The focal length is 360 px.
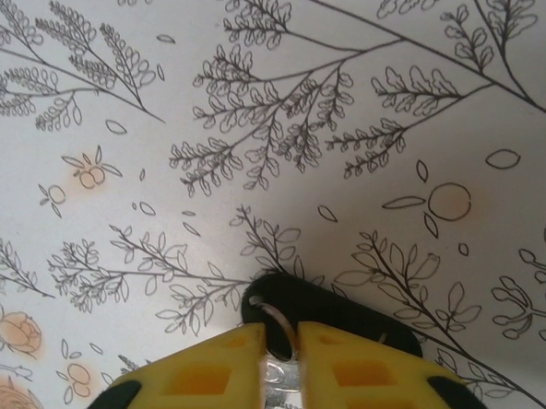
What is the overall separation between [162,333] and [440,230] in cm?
8.5

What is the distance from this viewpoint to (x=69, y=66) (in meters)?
0.097

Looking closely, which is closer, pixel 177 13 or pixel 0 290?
pixel 177 13

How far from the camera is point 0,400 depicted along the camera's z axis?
0.140 m

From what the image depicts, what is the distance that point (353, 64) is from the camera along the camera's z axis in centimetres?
7.8

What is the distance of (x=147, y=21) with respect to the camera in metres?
0.088

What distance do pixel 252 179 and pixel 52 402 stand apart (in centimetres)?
11.7

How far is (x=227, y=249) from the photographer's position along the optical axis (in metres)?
0.098

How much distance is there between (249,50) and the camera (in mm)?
83

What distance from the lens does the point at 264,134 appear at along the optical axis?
0.287 ft

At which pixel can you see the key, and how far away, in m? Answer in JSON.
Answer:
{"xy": [335, 315], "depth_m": 0.093}

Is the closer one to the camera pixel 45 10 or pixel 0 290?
pixel 45 10

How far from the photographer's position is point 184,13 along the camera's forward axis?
0.279 feet

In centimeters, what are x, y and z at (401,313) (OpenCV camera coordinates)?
(3.2, 2.7, 9.0)

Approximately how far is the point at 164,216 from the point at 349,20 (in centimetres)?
6.8

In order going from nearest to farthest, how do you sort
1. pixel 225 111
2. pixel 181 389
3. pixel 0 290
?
1. pixel 181 389
2. pixel 225 111
3. pixel 0 290

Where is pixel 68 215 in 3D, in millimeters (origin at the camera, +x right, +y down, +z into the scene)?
(-62, 3, 109)

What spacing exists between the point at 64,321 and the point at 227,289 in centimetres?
6.3
